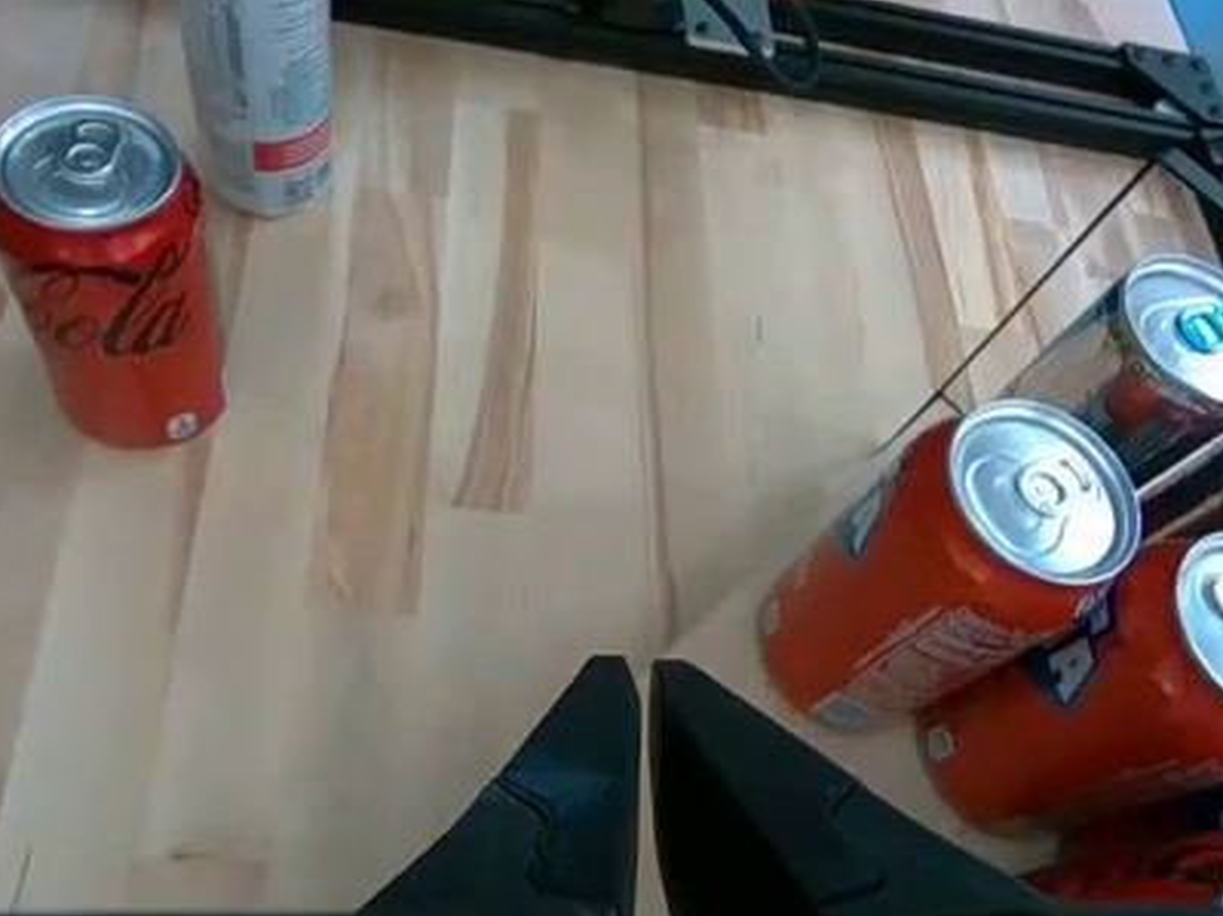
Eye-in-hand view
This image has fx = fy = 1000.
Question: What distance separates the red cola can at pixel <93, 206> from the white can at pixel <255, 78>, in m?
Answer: About 0.125 m.

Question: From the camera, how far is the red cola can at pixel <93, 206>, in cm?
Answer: About 29.1 cm.

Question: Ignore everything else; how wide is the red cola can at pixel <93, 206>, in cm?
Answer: About 6.1 cm.

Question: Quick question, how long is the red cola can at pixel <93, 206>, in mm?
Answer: About 125 mm.

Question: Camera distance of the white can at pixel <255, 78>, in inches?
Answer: About 15.1 in.

